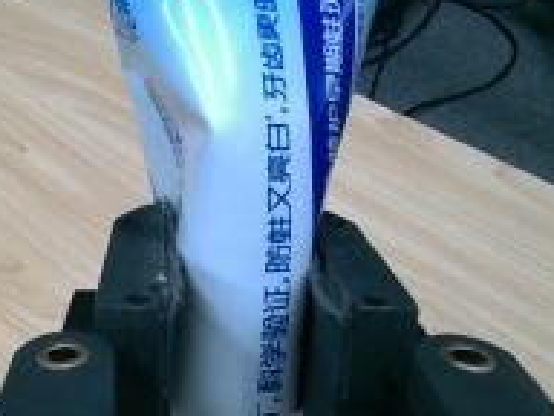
- 3D dist the point at (483,111) to the toothpaste tube at (243,180): 150.7 cm
- depth of the toothpaste tube at (243,180): 8.2 cm
- foreground pick, the point at (116,200) vs the point at (209,414): the point at (209,414)
- depth margin the point at (85,44) over the point at (41,177): 9.3 cm
- 3D dist the point at (116,200) to the point at (209,414): 28.0 cm
- measured depth of the point at (483,111): 150.2 cm
- real distance the point at (41,177) to the point at (405,397): 32.3 cm
